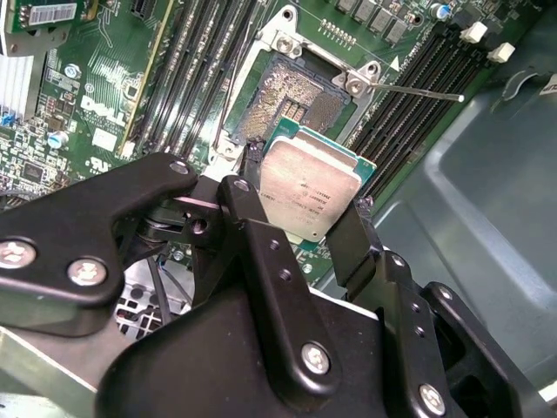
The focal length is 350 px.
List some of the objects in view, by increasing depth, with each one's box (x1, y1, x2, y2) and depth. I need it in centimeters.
- black memory slot: [170, 0, 246, 155], 18.5 cm
- black memory slot: [153, 0, 223, 151], 19.1 cm
- green motherboard: [0, 0, 541, 209], 19.7 cm
- black memory slot: [140, 0, 206, 152], 19.9 cm
- black memory slot: [371, 54, 470, 166], 20.4 cm
- black memory slot: [362, 49, 454, 162], 21.2 cm
- black memory slot: [365, 64, 481, 197], 22.5 cm

